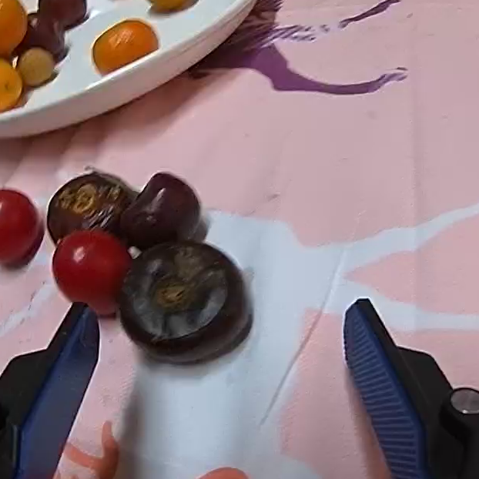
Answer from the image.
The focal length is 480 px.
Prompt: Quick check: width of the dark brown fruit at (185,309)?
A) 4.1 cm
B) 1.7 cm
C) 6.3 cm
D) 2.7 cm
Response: A)

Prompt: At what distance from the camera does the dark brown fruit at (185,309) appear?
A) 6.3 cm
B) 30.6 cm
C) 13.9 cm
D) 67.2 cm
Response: C)

